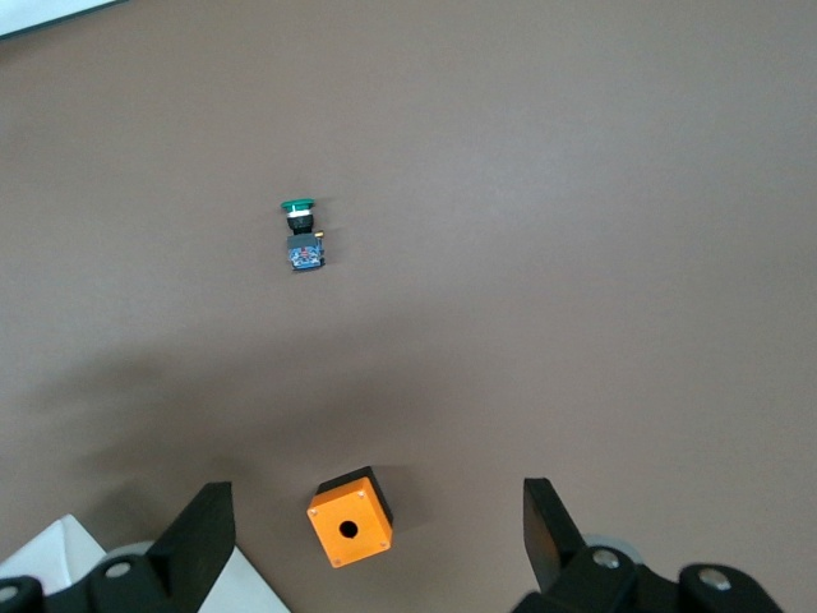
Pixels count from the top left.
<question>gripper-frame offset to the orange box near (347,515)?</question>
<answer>Left 5.8 centimetres, then down 21.9 centimetres, then forward 37.2 centimetres</answer>
